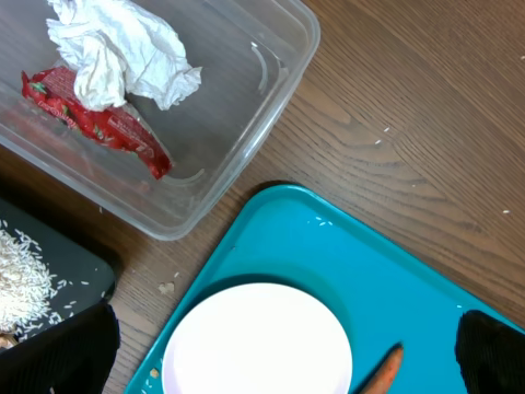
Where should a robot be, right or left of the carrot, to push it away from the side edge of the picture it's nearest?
right

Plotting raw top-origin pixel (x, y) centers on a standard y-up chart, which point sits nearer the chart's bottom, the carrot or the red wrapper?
the red wrapper

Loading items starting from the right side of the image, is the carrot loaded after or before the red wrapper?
before

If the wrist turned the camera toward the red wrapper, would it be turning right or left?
left

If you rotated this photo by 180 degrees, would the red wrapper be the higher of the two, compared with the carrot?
no

